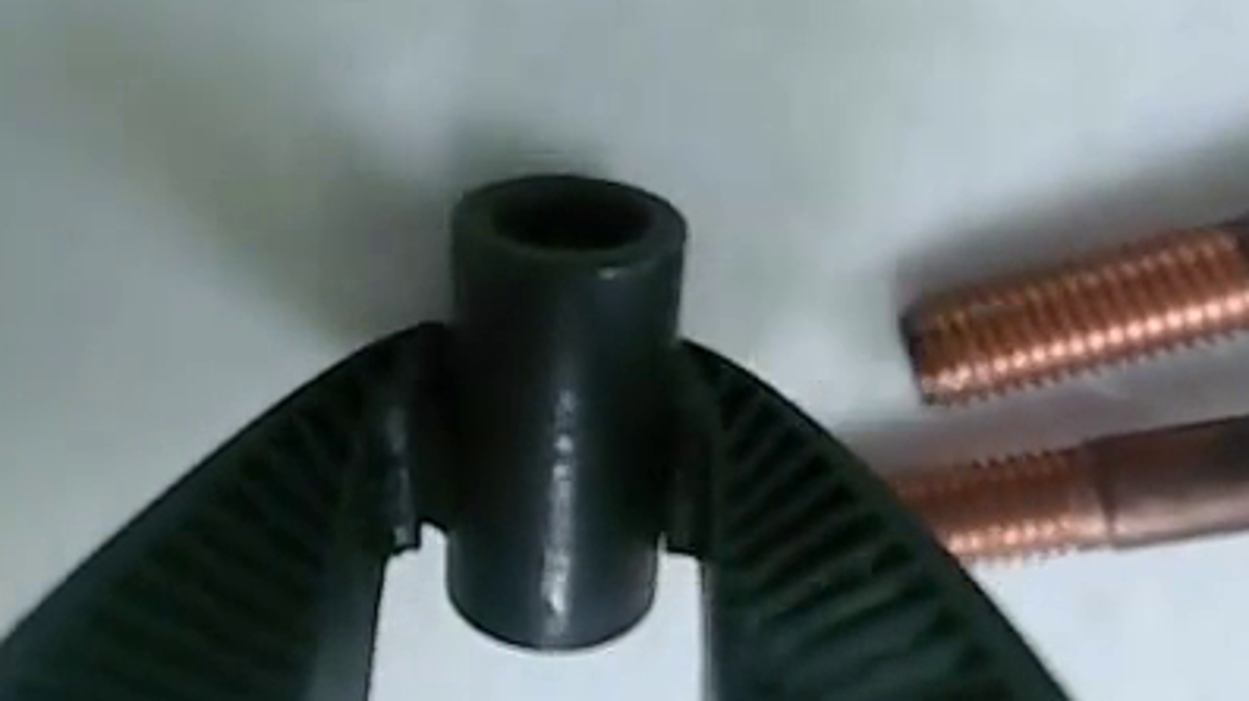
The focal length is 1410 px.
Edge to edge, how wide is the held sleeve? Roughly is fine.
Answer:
It's about 20 millimeters across.
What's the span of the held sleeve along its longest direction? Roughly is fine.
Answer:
Best guess, 44 millimeters.
